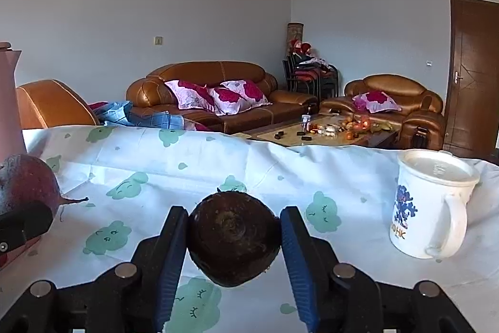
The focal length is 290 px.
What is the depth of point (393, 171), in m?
0.360
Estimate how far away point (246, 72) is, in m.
3.580
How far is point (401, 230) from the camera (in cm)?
26.1
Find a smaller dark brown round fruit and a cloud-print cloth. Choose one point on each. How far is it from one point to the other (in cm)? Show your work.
Smaller dark brown round fruit: pixel (233, 238), depth ≈ 11.0 cm
Cloud-print cloth: pixel (371, 172), depth ≈ 36.5 cm
Difference in the image plane ≈ 18.9 cm
Depth difference = 36.5 - 11.0 = 25.5 cm
Distance = √(difference in the image plane² + depth difference²) = √(18.9² + 25.5²) = 31.7 cm
